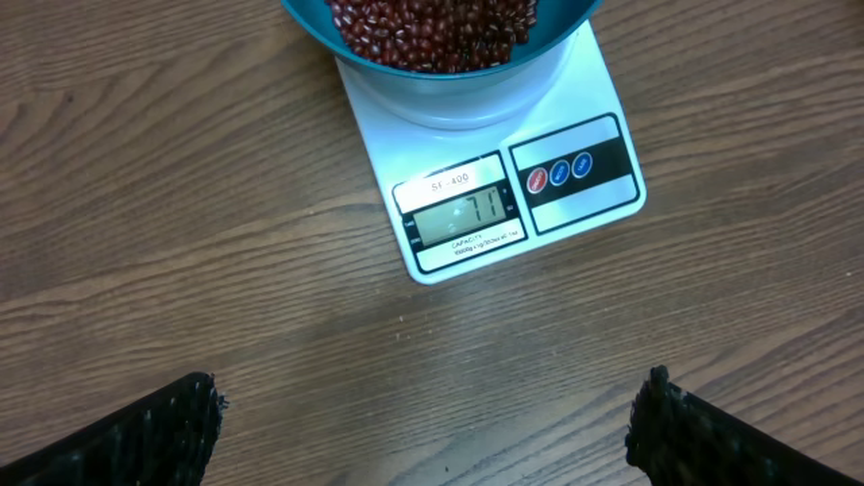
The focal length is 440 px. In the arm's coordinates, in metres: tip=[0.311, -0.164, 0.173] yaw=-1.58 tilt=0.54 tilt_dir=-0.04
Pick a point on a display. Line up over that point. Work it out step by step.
Display: pixel (465, 215)
Where the gripper would land: (427, 323)
Error right in the image ≈ 0.021 m
Error up in the image ≈ 0.065 m
Image right, in the arm's axes = (cos(yaw), sin(yaw)) = (cos(-1.58), sin(-1.58)) = (-0.009, -1.000)
Image up, in the arm's axes = (-sin(yaw), cos(yaw)) = (1.000, -0.009)
Move = error right * image right + error up * image up = 0.021 * (-0.009, -1.000) + 0.065 * (1.000, -0.009) = (0.065, -0.022) m
Target = tip + move = (0.311, -0.164) + (0.065, -0.022) = (0.376, -0.186) m
Distance to move = sqrt(0.065^2 + (-0.022)^2) = 0.069 m
Already lined up (within 0.02 m)? 0.069 >= 0.02, so no
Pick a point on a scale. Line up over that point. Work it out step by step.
Scale: pixel (506, 189)
Where the gripper would land: (427, 323)
Error right in the image ≈ 0.046 m
Error up in the image ≈ 0.080 m
Image right, in the arm's axes = (cos(yaw), sin(yaw)) = (cos(-1.58), sin(-1.58)) = (-0.009, -1.000)
Image up, in the arm's axes = (-sin(yaw), cos(yaw)) = (1.000, -0.009)
Move = error right * image right + error up * image up = 0.046 * (-0.009, -1.000) + 0.080 * (1.000, -0.009) = (0.080, -0.047) m
Target = tip + move = (0.311, -0.164) + (0.080, -0.047) = (0.391, -0.211) m
Distance to move = sqrt(0.080^2 + (-0.047)^2) = 0.093 m
Already lined up (within 0.02 m)? 0.093 >= 0.02, so no
